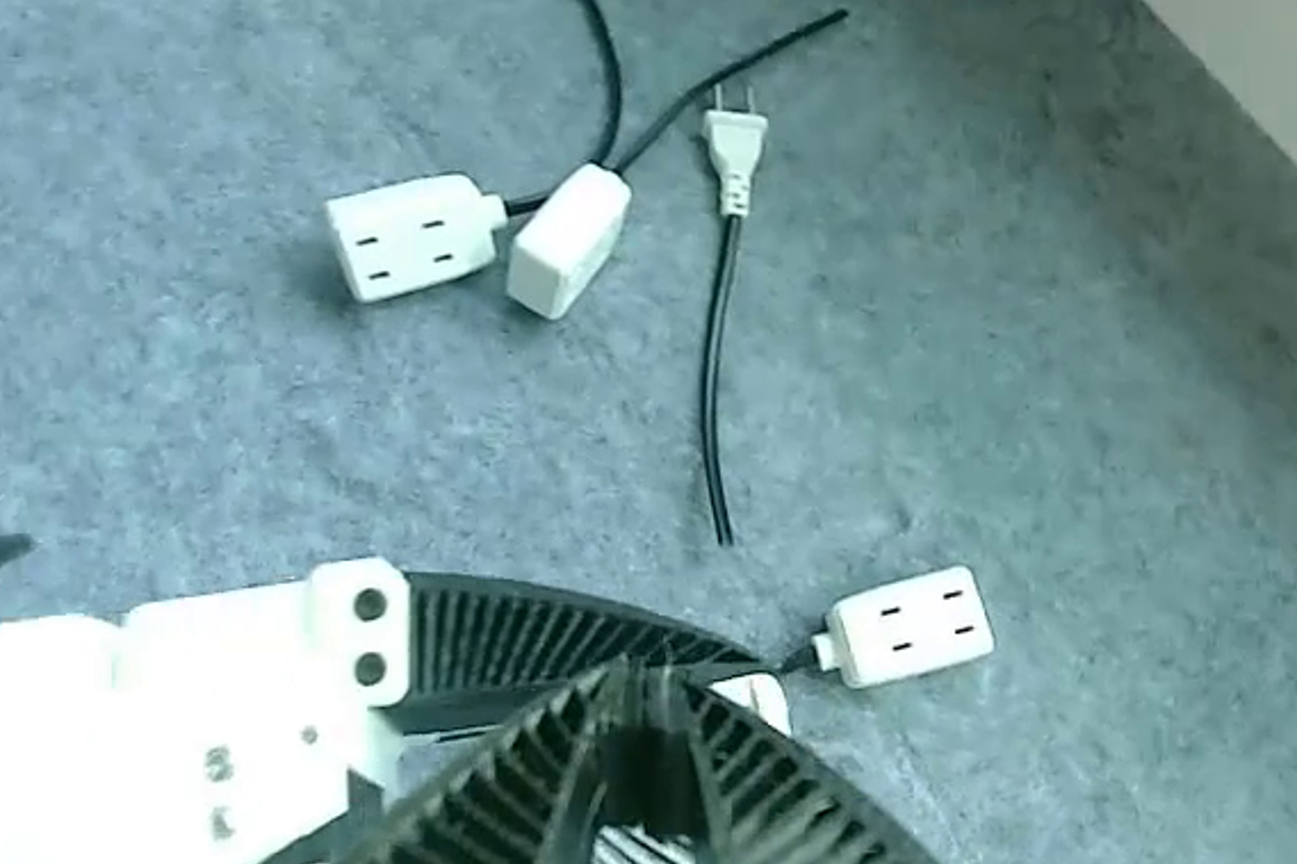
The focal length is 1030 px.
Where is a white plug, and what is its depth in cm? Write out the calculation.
Location: (919, 625)
Edge pixels: (817, 653), (982, 608)
Size in the image = √((982 - 817)² + (653 - 608)²) = 171 px
Physical size ≈ 5.6 cm
Depth = focal length × physical size / size in the image = 1030 × 5.6 / 171 = 33.7 cm
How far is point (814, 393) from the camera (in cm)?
36.8
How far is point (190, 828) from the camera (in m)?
0.127
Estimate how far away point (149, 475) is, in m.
0.322
